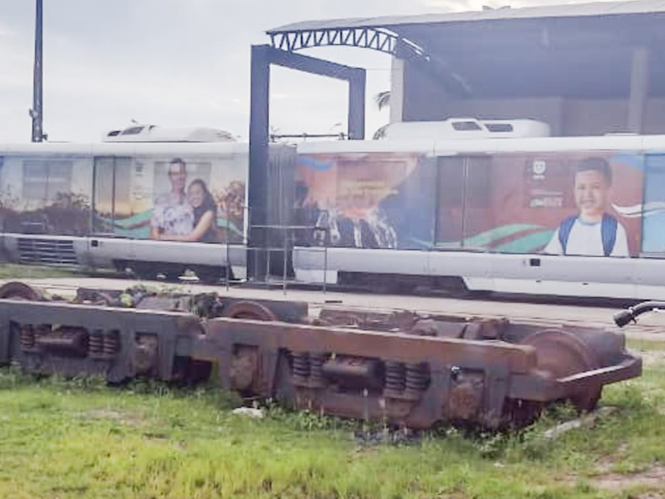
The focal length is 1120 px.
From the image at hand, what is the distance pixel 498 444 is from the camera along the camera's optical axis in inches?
287

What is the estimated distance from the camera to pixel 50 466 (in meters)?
6.44

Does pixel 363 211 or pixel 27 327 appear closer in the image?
pixel 27 327

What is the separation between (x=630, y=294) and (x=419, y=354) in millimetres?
11628

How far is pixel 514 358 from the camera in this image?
7375 mm

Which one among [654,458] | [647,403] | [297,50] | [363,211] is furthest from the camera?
[297,50]

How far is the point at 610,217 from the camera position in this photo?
1868cm

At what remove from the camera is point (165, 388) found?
29.9 feet

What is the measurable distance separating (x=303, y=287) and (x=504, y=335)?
12488mm

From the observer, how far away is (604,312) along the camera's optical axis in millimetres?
17852

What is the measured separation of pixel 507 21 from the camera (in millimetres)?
29254

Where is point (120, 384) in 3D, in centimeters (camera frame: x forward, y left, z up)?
(937, 177, -113)

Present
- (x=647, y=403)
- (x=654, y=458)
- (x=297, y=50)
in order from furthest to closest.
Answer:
(x=297, y=50)
(x=647, y=403)
(x=654, y=458)

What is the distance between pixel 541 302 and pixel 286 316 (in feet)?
35.7

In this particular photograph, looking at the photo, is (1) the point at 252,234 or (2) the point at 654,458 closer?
(2) the point at 654,458

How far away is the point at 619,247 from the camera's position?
18621mm

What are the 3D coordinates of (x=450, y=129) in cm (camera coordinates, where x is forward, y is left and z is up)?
(2056, -215, 219)

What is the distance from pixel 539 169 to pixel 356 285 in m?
4.32

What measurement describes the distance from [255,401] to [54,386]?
6.15 feet

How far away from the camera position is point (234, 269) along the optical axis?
71.6ft

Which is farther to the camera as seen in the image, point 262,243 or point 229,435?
point 262,243

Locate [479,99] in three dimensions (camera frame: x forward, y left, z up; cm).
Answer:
(3784, -494, 503)

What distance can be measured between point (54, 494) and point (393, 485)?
1.82 meters
